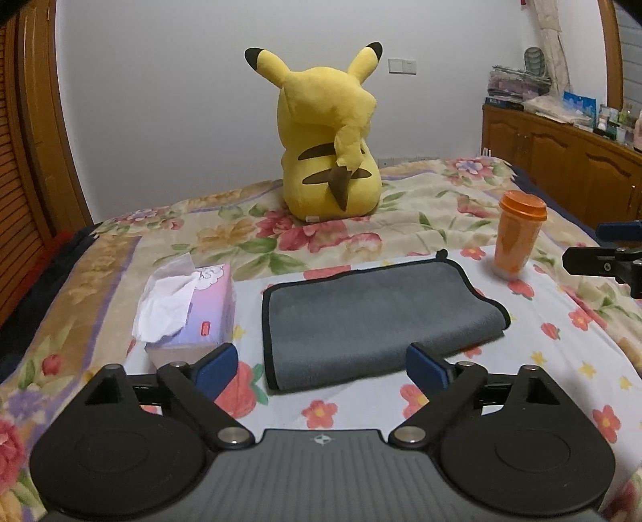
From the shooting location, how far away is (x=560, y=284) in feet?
1.397

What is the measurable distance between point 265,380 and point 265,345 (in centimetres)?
3.9

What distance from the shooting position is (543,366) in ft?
0.920

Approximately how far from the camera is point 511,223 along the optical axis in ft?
1.234

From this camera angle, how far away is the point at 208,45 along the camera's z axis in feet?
3.518

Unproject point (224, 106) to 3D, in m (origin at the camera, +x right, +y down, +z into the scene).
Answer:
(-0.512, -0.877, 1.285)

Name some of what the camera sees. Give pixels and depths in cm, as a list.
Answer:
- wooden cabinet [569, 160]: 98.5 cm
- yellow Pikachu plush [329, 148]: 59.1 cm
- pink tissue box [188, 309]: 31.8 cm
- grey towel [372, 317]: 36.5 cm
- orange lidded cup [517, 237]: 37.8 cm

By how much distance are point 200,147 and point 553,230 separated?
62.15 inches

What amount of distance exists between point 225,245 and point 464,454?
62.7cm

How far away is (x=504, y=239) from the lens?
401 millimetres

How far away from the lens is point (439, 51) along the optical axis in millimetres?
1269

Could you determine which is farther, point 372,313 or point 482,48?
point 482,48

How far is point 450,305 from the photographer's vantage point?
36.9cm

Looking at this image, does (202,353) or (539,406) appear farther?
(202,353)

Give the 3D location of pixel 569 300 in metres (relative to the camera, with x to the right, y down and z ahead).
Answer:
(0.400, 0.037, 0.365)

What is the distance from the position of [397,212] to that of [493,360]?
452mm

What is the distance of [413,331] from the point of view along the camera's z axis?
1.083 feet

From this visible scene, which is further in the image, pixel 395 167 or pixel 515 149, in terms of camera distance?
pixel 515 149
